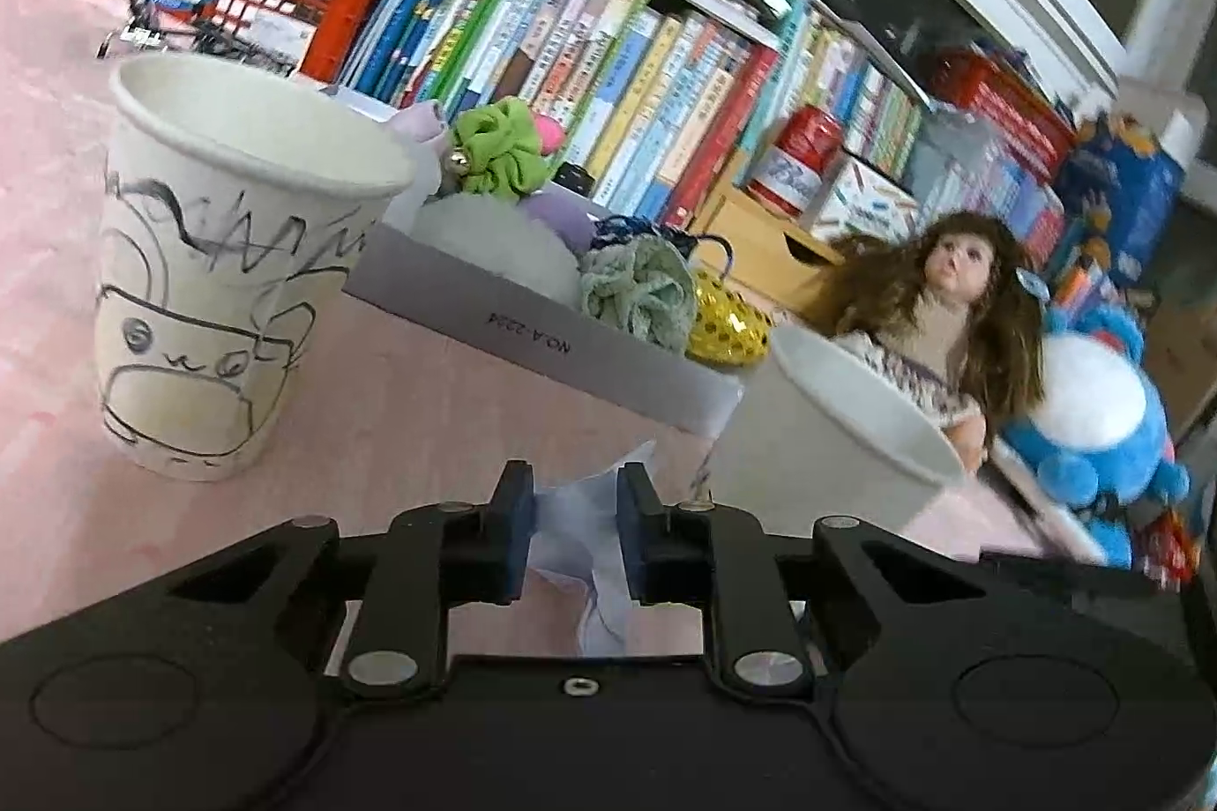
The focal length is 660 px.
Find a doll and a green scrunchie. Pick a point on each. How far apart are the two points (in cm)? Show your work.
Doll: pixel (938, 314), depth ~ 55.8 cm
Green scrunchie: pixel (497, 135), depth ~ 33.5 cm
Offset in the image plane ~ 39.3 cm
Depth offset = 55.8 - 33.5 = 22.3 cm
Distance = sqrt(offset in the image plane**2 + depth offset**2) = sqrt(39.3**2 + 22.3**2) = 45.2 cm
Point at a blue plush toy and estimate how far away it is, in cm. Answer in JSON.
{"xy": [1095, 445], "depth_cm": 44.4}
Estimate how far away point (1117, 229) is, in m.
0.682
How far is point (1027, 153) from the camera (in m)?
0.705
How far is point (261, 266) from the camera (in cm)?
11.9
